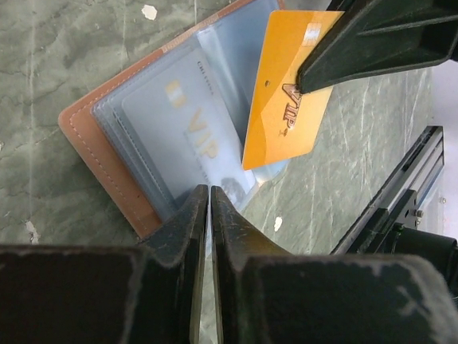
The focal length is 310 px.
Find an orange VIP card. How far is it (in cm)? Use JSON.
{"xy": [283, 96], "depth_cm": 16.0}
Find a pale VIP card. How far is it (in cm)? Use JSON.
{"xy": [188, 132], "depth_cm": 14.5}
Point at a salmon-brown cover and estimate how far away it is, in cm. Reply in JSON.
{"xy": [92, 148], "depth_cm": 12.4}
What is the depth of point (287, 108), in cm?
16.5
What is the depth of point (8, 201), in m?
0.110
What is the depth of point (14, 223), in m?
0.112
